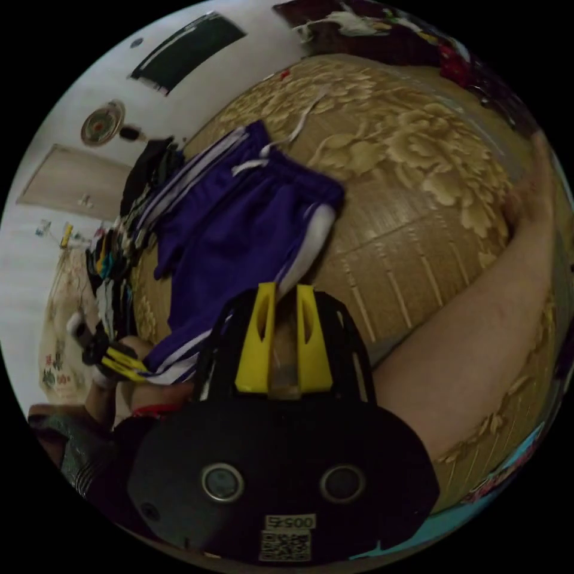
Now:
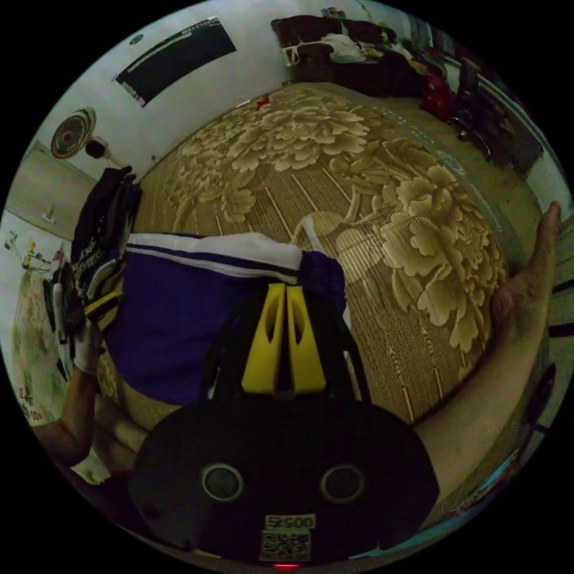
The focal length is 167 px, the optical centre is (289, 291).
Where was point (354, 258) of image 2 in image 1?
[364, 158]
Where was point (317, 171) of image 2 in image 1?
[334, 112]
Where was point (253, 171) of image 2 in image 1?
[284, 119]
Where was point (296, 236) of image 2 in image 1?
[319, 150]
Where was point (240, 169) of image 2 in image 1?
[273, 120]
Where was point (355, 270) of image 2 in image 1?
[365, 165]
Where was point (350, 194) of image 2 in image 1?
[359, 122]
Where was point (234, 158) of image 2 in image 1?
[268, 114]
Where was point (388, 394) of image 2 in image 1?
[408, 262]
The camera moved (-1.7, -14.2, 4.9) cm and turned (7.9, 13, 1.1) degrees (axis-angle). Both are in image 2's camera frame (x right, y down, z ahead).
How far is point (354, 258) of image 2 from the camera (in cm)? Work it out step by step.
Same point in image 1: (364, 158)
Lens distortion: too large to triangulate
Depth ~ 20.1 cm
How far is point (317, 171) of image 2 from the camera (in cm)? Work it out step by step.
Same point in image 1: (334, 112)
Lens distortion: too large to triangulate
Depth ~ 23.6 cm
